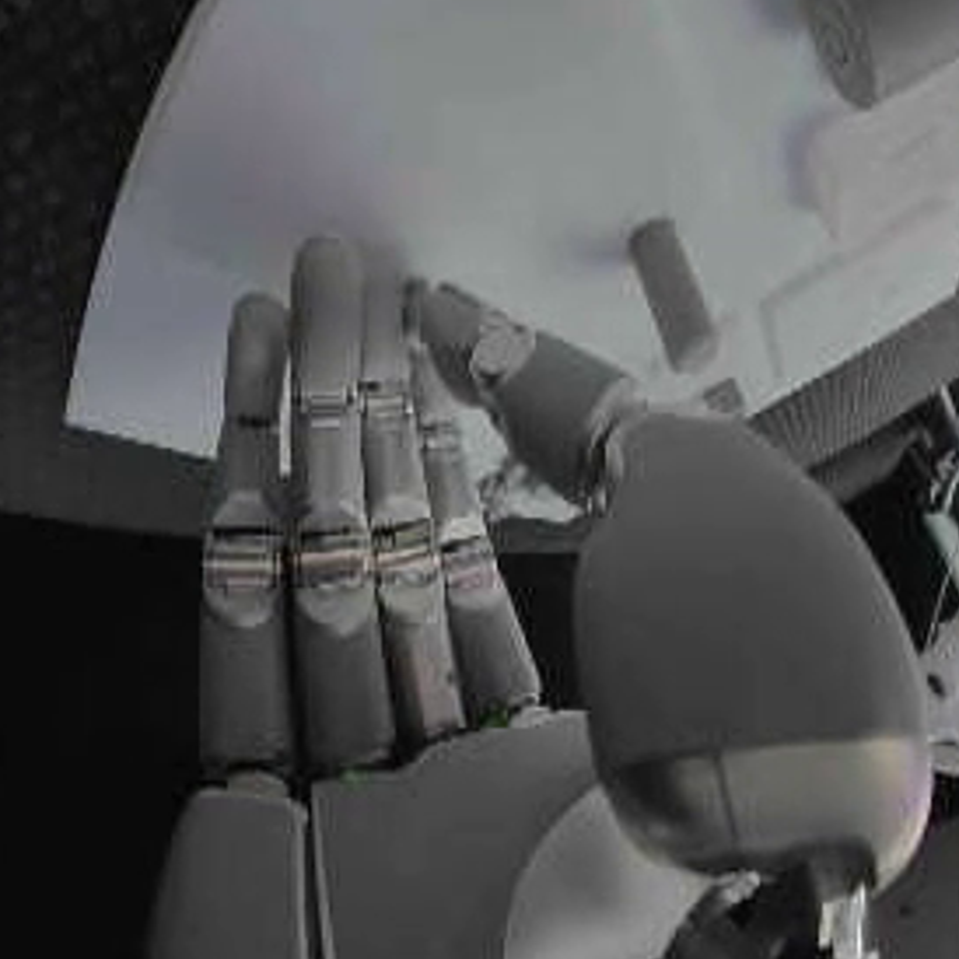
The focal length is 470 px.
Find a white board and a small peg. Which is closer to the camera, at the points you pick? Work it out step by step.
White board: at (509, 12), depth ≈ 7.8 cm
Small peg: at (673, 285), depth ≈ 13.0 cm
Depths: 7.8 < 13.0
Closer to the camera: white board
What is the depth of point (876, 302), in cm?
25.0
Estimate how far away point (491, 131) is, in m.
0.100
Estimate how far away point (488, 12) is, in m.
0.077
